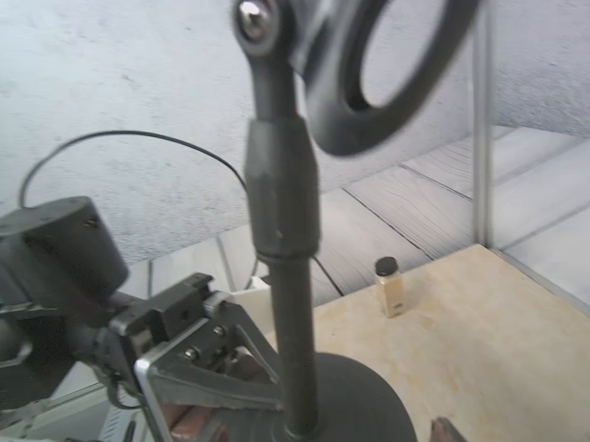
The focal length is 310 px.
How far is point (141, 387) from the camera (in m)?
0.18
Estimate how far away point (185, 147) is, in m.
0.51
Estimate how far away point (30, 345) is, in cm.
21.3
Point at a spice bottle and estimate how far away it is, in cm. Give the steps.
Pixel: (389, 280)
Endpoints: (385, 256), (393, 316)
Size in pixels = √((393 - 385)² + (316 - 256)²) = 61 px
Physical size ≈ 11.3 cm
Distance from the camera = focal length · physical size / size in pixels = 310 · 11.3 / 61 = 57.4 cm
